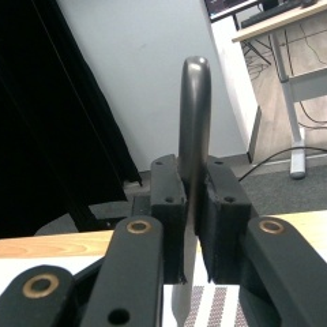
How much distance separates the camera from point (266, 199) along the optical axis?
1.42 m

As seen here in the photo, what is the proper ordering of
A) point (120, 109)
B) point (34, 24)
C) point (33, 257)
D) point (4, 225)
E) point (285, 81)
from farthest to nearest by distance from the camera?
point (120, 109), point (285, 81), point (4, 225), point (34, 24), point (33, 257)

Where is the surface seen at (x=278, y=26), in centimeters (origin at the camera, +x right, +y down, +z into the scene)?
(52.9, -63.0, 135.8)

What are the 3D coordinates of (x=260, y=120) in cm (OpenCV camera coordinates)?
(75.3, -33.2, 229.6)

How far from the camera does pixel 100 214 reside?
1.79m

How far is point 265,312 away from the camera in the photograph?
69 mm

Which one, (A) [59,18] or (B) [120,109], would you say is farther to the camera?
(B) [120,109]

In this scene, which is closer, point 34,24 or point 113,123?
point 34,24

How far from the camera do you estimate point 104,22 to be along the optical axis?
1664 millimetres

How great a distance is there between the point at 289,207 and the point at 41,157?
3.988 feet

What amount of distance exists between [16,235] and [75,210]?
310 mm

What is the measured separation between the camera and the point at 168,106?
179.8cm

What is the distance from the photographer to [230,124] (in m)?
1.74

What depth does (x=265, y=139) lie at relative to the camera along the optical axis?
1.98 meters

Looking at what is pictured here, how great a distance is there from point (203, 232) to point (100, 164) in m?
1.45

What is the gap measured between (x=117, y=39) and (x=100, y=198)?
909mm

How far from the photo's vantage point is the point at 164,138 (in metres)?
1.92
